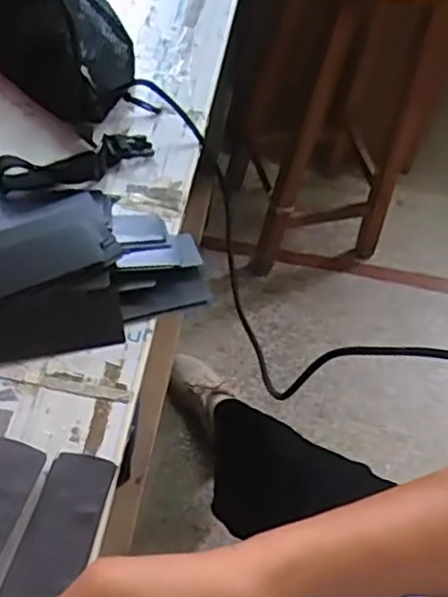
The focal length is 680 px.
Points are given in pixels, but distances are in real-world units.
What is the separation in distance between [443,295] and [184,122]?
43.02 inches

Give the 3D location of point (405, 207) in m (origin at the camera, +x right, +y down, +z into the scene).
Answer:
(0.444, -0.211, 1.808)

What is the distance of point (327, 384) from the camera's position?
145.7 cm

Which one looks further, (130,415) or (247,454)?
(247,454)

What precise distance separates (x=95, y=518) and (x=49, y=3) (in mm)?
490

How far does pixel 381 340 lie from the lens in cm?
159.8

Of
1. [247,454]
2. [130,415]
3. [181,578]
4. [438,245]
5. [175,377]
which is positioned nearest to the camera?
[181,578]

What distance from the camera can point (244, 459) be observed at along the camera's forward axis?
857 millimetres

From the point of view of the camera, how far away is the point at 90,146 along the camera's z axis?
650 millimetres

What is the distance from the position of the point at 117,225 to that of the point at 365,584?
0.367 m

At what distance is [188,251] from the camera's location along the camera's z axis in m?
0.595

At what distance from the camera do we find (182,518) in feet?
4.059

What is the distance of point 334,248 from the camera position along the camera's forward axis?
169.4cm

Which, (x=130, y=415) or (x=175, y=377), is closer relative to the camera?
(x=130, y=415)

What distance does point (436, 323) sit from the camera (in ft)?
5.272

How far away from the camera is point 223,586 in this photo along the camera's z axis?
31.2 cm

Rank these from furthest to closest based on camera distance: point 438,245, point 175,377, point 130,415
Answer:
point 438,245 → point 175,377 → point 130,415

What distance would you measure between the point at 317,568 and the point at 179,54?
0.592m

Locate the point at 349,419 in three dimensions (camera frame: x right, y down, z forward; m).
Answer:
(0.258, 0.258, 1.423)

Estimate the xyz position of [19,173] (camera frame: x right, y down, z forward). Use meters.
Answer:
(-0.183, -0.108, 0.615)

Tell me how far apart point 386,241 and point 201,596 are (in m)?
1.492

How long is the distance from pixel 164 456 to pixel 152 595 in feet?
3.341
